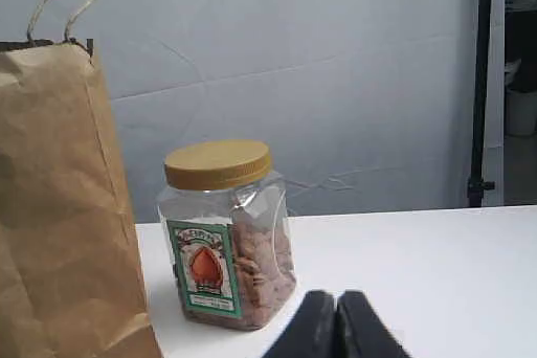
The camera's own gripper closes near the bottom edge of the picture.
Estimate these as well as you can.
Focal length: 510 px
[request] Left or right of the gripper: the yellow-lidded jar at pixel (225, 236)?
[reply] left
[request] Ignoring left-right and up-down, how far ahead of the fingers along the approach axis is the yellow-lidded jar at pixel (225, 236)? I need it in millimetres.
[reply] 329
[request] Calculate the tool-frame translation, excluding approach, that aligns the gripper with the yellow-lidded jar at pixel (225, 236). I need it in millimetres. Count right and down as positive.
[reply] -90, 110
